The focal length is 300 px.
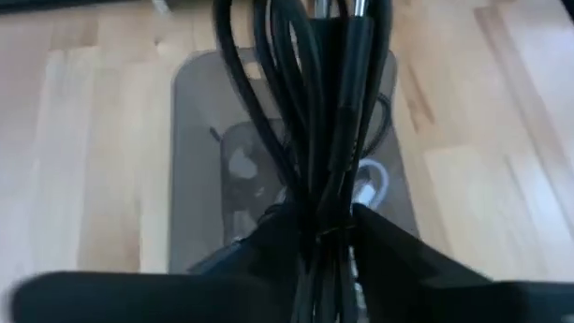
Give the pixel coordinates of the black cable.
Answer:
(321, 201)

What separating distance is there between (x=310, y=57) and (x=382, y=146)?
0.668 ft

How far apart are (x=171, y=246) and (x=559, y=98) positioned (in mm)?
377

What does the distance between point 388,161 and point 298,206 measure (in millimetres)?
187

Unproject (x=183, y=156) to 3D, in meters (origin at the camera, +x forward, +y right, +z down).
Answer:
(0.272, -0.093, -0.004)

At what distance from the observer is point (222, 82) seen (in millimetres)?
296

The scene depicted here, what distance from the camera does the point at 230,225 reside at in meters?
0.247

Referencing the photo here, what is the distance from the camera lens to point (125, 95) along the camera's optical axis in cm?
29.9

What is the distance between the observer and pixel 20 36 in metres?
0.329

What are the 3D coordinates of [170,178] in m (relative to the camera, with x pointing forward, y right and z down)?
(0.266, -0.101, 0.015)

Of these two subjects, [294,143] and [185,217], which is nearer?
[294,143]

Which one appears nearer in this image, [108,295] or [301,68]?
[108,295]

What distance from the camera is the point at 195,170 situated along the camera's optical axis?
26.7 centimetres

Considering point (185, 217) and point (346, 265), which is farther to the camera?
point (185, 217)

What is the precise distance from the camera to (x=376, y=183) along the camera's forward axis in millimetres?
255

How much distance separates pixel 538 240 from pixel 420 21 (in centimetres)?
23.7

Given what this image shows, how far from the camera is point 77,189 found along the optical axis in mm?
264

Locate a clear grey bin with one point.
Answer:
(194, 168)

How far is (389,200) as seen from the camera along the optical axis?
0.250 metres
